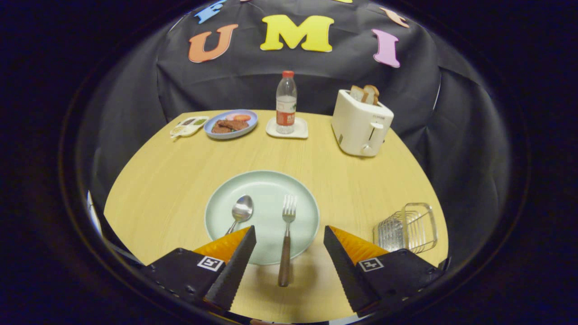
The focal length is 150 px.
### I'd like to know which is nearer the camera: the white toaster @ 361,124 or the spoon @ 241,211.
The spoon.

### Depth check: which is nearer the camera, the pale green plate @ 266,189 or the fork @ 286,239?
The fork.

### If I'm looking through this camera, how far away is the small sauce dish @ 188,125? Round it.
46 cm.

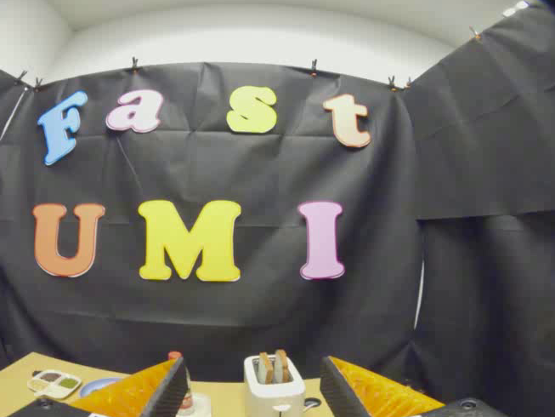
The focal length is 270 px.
### I'd like to know which is nearer the camera: pixel 91,331 or pixel 332,147.
Pixel 91,331.

### Depth check: which is nearer the camera, pixel 258,291 or pixel 333,111?
Pixel 258,291.

### If I'm looking through this camera, how far away is pixel 255,71? Round it.
103 cm.

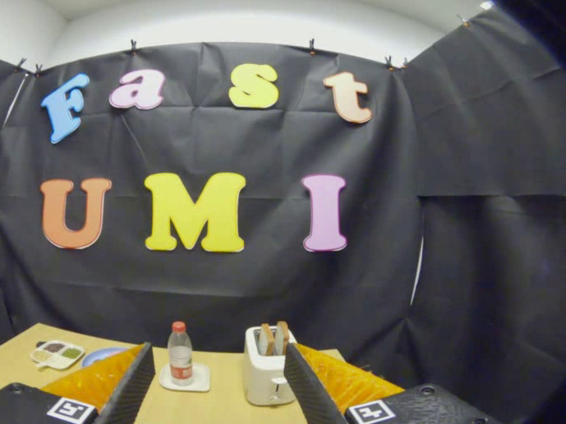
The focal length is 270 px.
### I'd like to know which is nearer the camera: pixel 323,117 or pixel 88,213.
Pixel 88,213.

### If I'm looking through this camera, how far away is pixel 126,315? Round it.
75 cm.

